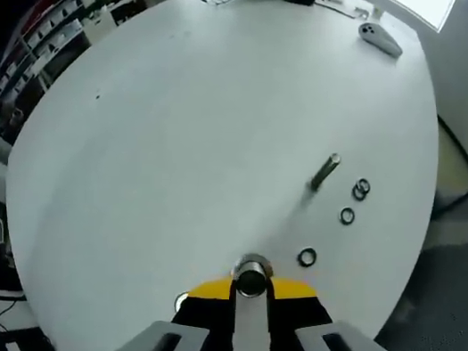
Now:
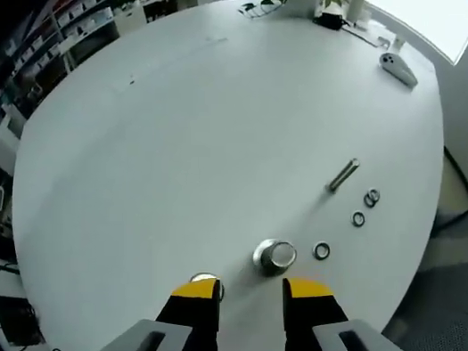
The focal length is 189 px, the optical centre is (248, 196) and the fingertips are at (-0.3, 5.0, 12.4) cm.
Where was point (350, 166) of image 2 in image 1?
[330, 163]
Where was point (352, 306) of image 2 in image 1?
[345, 307]
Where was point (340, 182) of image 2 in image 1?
[321, 179]
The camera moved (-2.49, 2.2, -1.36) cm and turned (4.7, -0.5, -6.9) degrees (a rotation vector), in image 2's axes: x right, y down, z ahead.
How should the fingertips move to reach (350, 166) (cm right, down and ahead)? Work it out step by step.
Same point in image 1: (330, 163)
Lens distortion: too large to triangulate
Depth by eye ~ 15.5 cm
Right of the camera ~ 9.4 cm
Down from the camera ~ -2.8 cm
From the fingertips = (right, down, depth) - fingertips = (9.4, -2.8, 15.5) - (-0.3, 5.0, 12.4) = (9.7, -7.8, 3.1) cm
If I closed now, would that point be between the fingertips? no
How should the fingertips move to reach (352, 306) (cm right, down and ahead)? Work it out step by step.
Same point in image 1: (345, 307)
Lens distortion: too large to triangulate
Depth by eye ~ 15.9 cm
Right of the camera ~ 11.4 cm
Down from the camera ~ 12.0 cm
From the fingertips = (right, down, depth) - fingertips = (11.4, 12.0, 15.9) - (-0.3, 5.0, 12.4) = (11.7, 7.0, 3.5) cm
If I closed now, would that point be between the fingertips? no
